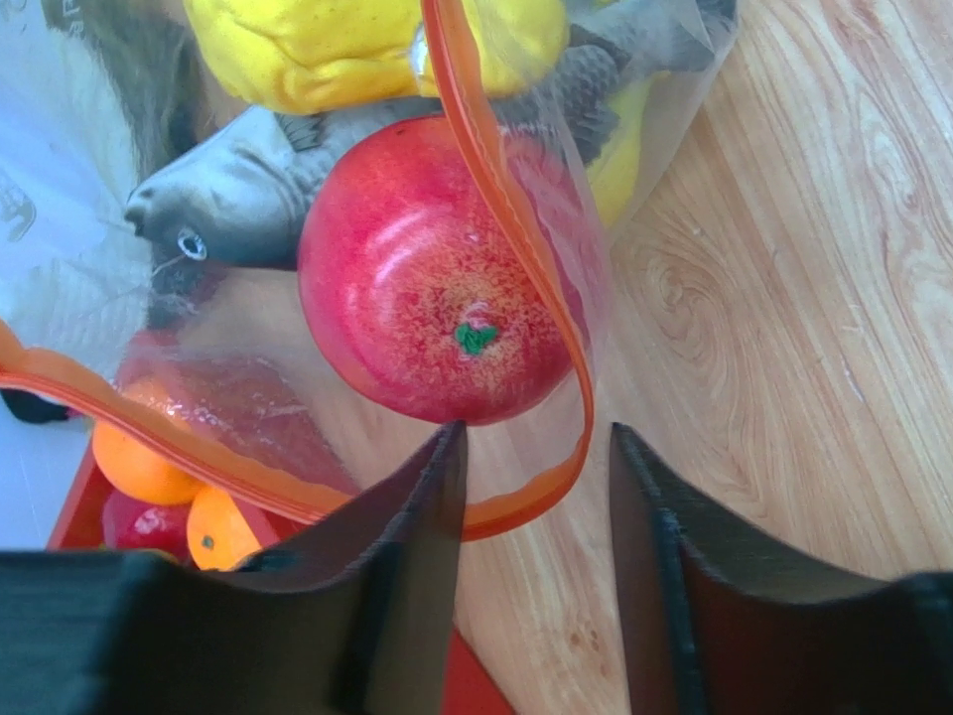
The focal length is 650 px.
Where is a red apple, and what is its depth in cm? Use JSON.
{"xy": [431, 324], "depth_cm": 13.5}
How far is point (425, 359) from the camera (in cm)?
13.8
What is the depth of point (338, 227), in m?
0.137
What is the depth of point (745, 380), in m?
0.258
